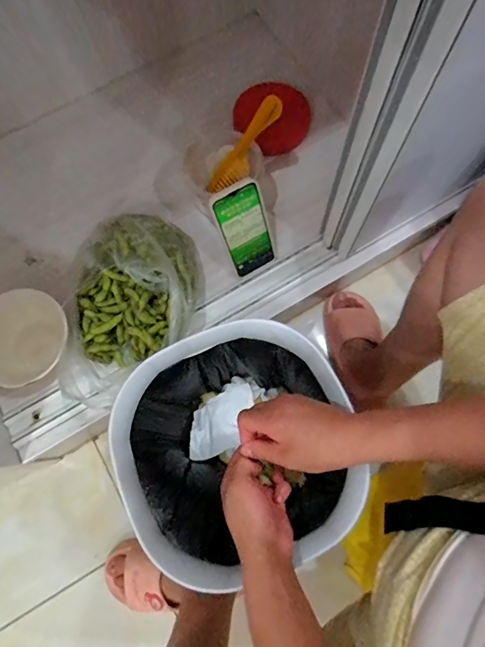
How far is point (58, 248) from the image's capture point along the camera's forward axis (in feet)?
2.364

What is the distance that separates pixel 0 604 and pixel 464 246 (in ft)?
2.996

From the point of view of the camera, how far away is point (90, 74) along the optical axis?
75.4 centimetres

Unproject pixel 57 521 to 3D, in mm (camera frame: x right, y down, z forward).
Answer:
(-333, 357, 717)

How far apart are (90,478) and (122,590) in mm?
190

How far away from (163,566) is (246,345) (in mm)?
261

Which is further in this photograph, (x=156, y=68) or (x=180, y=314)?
(x=156, y=68)

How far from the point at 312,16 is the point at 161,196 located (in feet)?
1.345

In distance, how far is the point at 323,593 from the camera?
0.673 meters

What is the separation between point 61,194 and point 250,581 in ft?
2.316

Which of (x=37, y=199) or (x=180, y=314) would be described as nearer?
(x=180, y=314)

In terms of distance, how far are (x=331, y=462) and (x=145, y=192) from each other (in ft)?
1.903

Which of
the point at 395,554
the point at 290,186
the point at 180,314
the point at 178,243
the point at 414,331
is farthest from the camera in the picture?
the point at 290,186

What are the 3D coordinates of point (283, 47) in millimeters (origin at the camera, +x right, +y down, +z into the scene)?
(81, -546, 787)

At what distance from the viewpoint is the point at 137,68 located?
0.778 m

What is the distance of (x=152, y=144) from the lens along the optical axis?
2.455 ft

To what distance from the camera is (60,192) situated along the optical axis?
748 millimetres

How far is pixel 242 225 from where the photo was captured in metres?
0.604

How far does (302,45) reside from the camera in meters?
0.756

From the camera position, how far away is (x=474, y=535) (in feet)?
1.023

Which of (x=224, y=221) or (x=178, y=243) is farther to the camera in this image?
(x=178, y=243)

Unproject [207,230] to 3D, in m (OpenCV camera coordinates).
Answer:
(-0.061, -0.163, 0.701)

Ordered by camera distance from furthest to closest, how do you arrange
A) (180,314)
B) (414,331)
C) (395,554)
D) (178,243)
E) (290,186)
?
1. (290,186)
2. (178,243)
3. (180,314)
4. (414,331)
5. (395,554)
